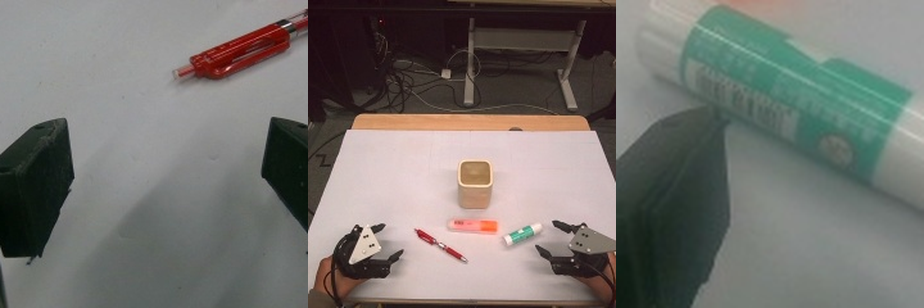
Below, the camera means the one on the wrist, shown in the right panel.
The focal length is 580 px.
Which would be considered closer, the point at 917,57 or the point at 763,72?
the point at 763,72

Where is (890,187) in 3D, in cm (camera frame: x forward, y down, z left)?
(13.9, 0.8, -3.0)

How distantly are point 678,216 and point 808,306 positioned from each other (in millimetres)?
60

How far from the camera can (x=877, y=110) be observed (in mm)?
134

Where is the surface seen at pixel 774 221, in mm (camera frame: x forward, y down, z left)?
(143, 16, -2)

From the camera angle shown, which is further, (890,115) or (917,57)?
(917,57)

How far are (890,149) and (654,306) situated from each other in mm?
75

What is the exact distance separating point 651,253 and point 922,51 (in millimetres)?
140

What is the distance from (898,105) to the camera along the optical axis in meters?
0.134

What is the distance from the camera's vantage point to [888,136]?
0.435 feet

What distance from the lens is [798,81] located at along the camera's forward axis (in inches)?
5.51

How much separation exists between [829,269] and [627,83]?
7.7 centimetres

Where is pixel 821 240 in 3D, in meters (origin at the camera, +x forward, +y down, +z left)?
(0.140, 0.021, -0.013)

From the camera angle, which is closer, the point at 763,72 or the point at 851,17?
the point at 763,72

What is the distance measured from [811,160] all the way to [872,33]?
0.198 feet

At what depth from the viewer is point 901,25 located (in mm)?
195

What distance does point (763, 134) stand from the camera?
0.160m

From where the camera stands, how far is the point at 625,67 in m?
0.172

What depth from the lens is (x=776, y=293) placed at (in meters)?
0.131

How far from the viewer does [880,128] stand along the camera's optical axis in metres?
0.133
